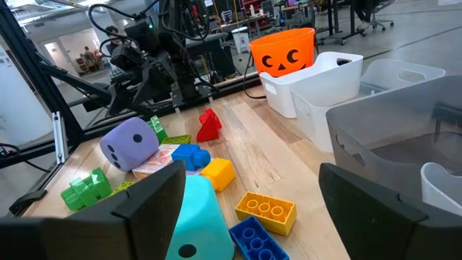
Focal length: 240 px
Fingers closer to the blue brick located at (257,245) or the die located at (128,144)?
The blue brick.

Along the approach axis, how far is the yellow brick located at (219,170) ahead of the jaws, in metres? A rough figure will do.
0.21 m.

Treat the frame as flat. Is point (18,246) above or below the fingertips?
Below.

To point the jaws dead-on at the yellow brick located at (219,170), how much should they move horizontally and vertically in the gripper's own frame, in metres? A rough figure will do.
0.03 m left and 0.12 m down.

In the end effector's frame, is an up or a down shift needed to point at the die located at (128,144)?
Down.

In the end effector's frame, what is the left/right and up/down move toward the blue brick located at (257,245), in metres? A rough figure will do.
0.01 m right and 0.13 m down.

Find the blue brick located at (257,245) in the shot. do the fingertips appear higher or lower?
Higher.

